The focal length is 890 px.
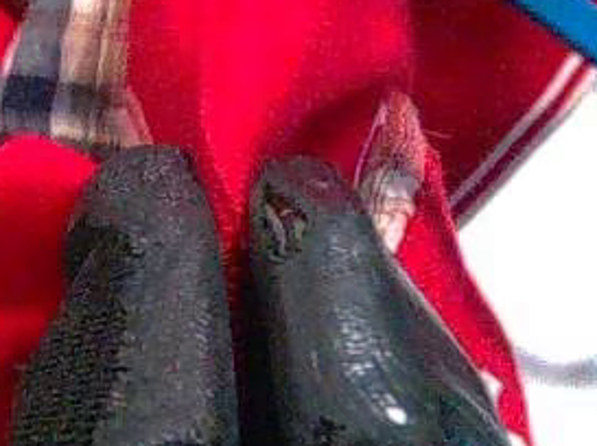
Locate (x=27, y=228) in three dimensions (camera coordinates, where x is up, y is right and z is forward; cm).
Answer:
(-0.1, -2.8, 9.2)

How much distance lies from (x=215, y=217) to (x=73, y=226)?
13 millimetres

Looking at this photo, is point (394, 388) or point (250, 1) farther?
point (250, 1)

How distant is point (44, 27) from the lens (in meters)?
0.14

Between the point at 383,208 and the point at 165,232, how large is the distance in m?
0.06

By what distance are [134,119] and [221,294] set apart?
4.4 centimetres

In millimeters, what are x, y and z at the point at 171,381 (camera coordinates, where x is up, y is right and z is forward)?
(-11, -9, 61)

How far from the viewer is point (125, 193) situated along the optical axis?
0.08m

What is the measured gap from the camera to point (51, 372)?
64 mm

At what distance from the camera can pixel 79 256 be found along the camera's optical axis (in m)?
0.08

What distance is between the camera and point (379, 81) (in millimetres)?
110

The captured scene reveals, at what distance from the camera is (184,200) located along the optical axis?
0.253ft

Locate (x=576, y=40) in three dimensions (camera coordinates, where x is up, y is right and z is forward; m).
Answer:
(0.022, 0.033, 0.114)

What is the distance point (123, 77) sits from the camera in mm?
117

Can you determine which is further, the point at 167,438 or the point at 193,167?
the point at 193,167

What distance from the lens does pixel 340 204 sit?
8.0 cm

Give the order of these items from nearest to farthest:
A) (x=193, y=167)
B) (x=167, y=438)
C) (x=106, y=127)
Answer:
(x=167, y=438)
(x=193, y=167)
(x=106, y=127)

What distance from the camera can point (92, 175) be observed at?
8.7 centimetres

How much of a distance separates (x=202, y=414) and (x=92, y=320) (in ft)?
0.04

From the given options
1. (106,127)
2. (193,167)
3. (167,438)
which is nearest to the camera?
(167,438)

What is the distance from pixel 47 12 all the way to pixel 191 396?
102 mm

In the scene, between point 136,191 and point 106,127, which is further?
point 106,127
